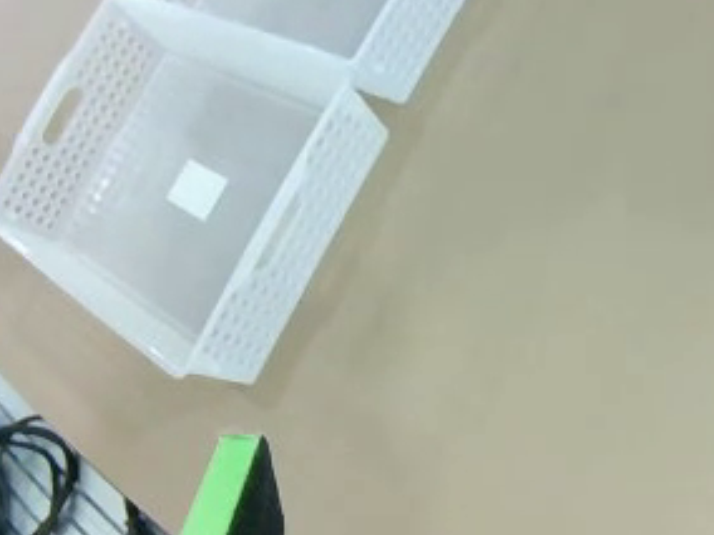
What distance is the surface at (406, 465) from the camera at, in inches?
20.7 inches.
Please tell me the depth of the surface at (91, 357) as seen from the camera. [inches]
27.4 inches.
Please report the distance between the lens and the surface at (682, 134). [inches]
19.6 inches.
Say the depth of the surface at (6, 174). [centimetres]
70.8 centimetres.
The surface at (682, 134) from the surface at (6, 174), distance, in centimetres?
51.9 centimetres.
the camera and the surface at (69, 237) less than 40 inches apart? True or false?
True.
